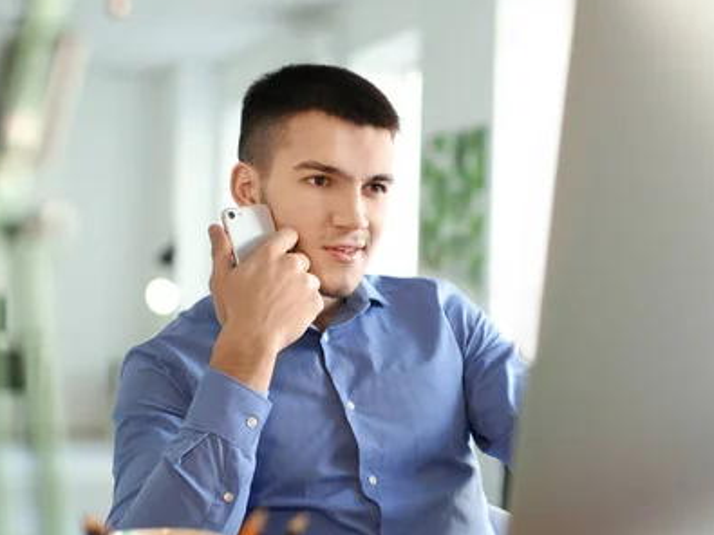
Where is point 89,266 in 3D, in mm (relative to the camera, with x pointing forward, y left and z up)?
(10176, 2066, 7)

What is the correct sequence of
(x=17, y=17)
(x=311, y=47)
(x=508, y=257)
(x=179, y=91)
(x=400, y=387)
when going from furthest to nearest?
(x=179, y=91)
(x=311, y=47)
(x=508, y=257)
(x=400, y=387)
(x=17, y=17)

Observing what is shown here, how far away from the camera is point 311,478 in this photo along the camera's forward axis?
1539 millimetres

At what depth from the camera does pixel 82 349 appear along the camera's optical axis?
1020 cm

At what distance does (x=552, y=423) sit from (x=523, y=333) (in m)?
4.41

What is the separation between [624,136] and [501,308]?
14.6 ft

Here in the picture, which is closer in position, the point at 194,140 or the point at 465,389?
the point at 465,389

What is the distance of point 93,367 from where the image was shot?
10178mm

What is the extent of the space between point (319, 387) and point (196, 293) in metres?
8.12

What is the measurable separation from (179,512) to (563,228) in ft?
2.57

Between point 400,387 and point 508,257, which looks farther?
point 508,257

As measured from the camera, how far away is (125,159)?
10.3m

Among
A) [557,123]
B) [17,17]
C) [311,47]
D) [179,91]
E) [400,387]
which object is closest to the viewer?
[17,17]

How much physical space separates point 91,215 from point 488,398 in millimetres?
8756

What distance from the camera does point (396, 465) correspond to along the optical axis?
1.57m

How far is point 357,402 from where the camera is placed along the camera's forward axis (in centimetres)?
159

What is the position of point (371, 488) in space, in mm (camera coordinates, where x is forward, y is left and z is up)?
(1539, -17, -259)

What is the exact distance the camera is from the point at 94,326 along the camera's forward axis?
10.2 meters

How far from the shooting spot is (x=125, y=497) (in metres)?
1.50

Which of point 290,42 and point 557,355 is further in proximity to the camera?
point 290,42

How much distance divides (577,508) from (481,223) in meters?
4.44

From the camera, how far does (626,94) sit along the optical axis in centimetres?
70

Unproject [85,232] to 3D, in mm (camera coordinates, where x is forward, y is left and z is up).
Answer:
(10121, 2082, 270)
